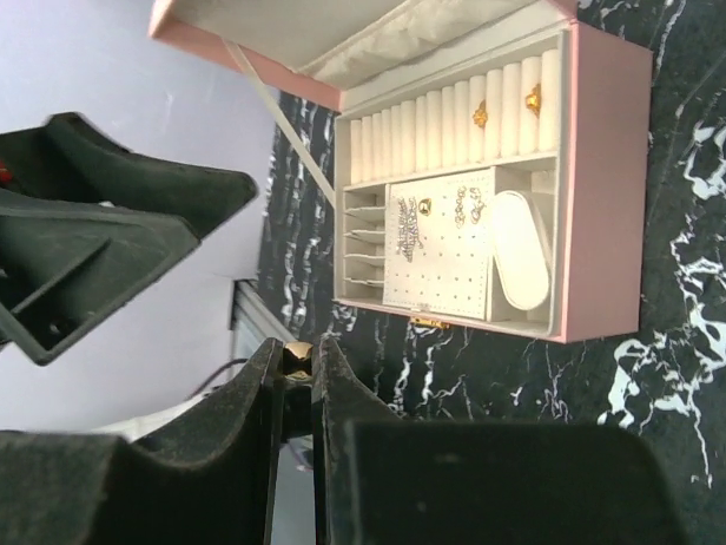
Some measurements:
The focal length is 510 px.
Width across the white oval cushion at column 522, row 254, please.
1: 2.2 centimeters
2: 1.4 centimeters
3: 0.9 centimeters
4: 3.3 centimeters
4
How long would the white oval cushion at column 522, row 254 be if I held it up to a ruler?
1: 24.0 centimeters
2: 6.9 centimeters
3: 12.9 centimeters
2
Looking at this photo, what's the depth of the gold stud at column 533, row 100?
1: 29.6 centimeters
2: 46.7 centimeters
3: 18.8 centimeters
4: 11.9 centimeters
1
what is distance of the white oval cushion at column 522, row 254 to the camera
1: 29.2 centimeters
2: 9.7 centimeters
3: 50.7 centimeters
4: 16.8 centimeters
1
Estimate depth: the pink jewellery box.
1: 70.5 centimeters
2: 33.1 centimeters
2
